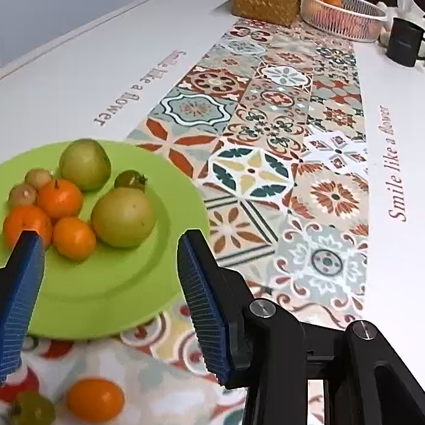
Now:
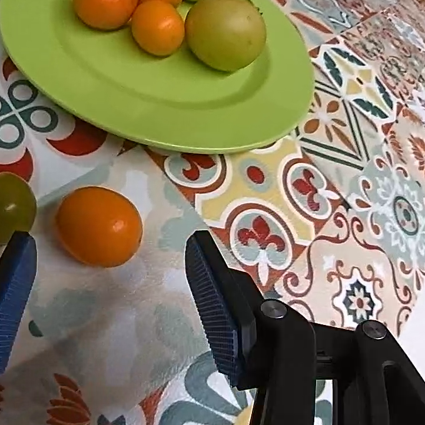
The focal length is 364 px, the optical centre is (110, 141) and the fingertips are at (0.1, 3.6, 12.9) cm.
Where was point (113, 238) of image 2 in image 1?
[107, 403]
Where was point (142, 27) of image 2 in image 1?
[63, 244]
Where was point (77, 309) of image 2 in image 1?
out of view
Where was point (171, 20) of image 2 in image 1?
[81, 231]
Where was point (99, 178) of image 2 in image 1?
[81, 367]
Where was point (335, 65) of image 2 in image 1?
[225, 170]
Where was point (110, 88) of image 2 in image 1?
[61, 303]
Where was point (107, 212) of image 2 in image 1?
[96, 391]
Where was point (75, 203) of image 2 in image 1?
[74, 393]
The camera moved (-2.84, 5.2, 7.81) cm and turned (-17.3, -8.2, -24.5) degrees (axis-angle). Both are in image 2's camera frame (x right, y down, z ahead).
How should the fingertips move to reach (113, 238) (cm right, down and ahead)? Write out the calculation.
In image 1: (107, 403)
Lens distortion: too large to triangulate
Depth by eye ≈ 13.2 cm
Right of the camera = (x - centre x) × depth / focal length = (113 - 110) × 13.2 / 364 = 0.1 cm
Down from the camera = (y - centre y) × depth / focal length = (238 - 141) × 13.2 / 364 = 3.5 cm
Offset = (right, down, depth) - fingertips = (0.1, 3.5, 13.2) - (0.1, 3.6, 12.9) = (0.0, -0.1, 0.3) cm
Would closing now pinch that exact spot? yes
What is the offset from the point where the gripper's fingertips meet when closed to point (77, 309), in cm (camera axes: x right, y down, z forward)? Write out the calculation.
In image 1: out of view, so can't triangulate
Depth by eye ≈ 13.7 cm
Right of the camera ≈ -1.3 cm
Down from the camera ≈ 6.8 cm
Offset = (right, down, depth) - fingertips = (-1.3, 6.8, 13.7) - (0.1, 3.6, 12.9) = (-1.4, 3.2, 0.8) cm
Would closing now pinch that exact spot? no
